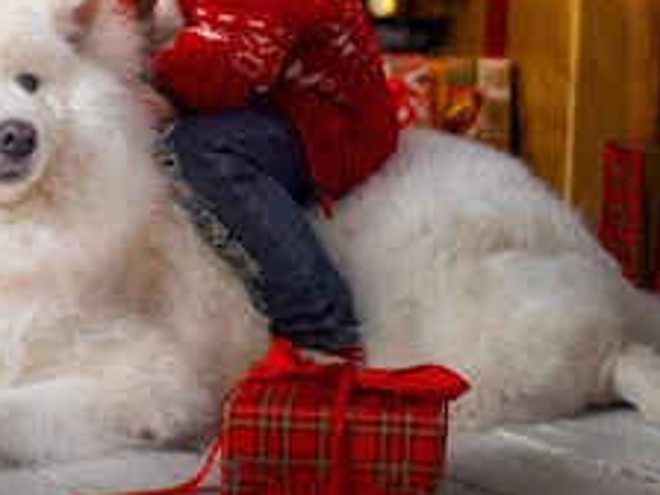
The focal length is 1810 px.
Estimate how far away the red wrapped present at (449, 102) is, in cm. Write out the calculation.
Opposite edges: (390, 84), (514, 84)
Real span ≈ 18.4 cm
Span in pixels = 514 − 390 = 124 px
Distance from the camera = focal length × real span / span in pixels = 1810 × 18.4 / 124 = 268.6 cm
